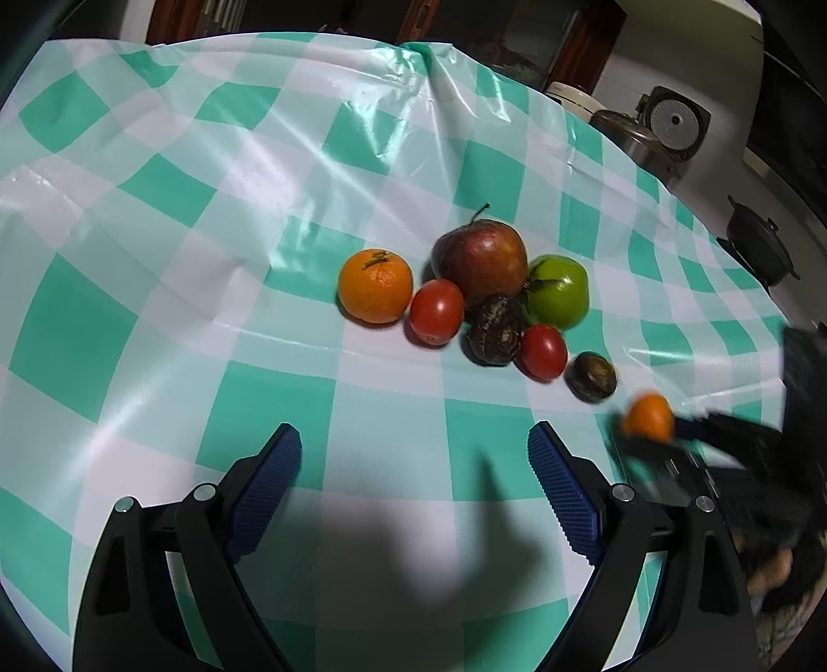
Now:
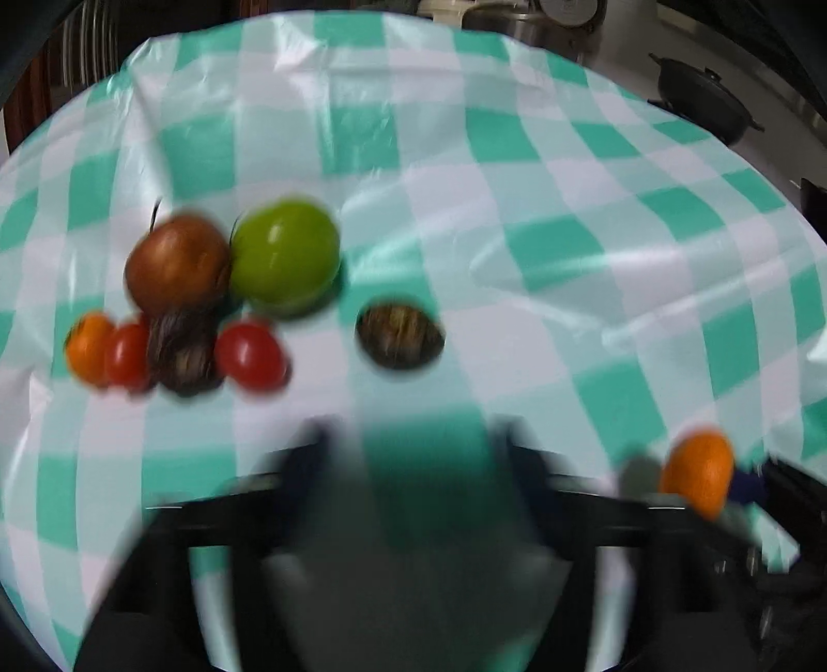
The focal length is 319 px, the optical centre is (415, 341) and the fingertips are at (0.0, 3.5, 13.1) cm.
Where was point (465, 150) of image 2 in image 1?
[626, 261]
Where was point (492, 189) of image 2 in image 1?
[638, 293]
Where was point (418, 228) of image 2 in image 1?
[601, 306]
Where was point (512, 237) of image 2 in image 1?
[645, 329]
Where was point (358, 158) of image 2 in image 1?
[575, 241]
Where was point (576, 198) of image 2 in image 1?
[678, 314]
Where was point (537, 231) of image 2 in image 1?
[658, 329]
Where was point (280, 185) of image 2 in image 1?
[535, 238]
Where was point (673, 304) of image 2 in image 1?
[719, 392]
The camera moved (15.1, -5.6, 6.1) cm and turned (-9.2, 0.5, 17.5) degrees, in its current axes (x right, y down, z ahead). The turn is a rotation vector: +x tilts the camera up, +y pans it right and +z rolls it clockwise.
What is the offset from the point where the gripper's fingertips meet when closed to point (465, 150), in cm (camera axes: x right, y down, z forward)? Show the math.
In image 1: (626, 261)
Lens distortion: too large to triangulate
Depth ≈ 20.9 cm
Right of the camera ≈ 3.9 cm
Down from the camera ≈ -14.5 cm
From the fingertips = (right, down, depth) − fingertips = (3.9, -14.5, 20.9) − (0.0, 3.5, 13.1) = (3.9, -18.0, 7.8) cm
Between the fingers? no
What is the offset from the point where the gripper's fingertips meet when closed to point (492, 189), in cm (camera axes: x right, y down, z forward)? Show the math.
In image 1: (638, 293)
Lens distortion: too large to triangulate
Depth ≈ 20.5 cm
Right of the camera ≈ 5.6 cm
Down from the camera ≈ -10.9 cm
From the fingertips = (right, down, depth) − fingertips = (5.6, -10.9, 20.5) − (0.0, 3.5, 13.1) = (5.6, -14.4, 7.4) cm
Between the fingers? no
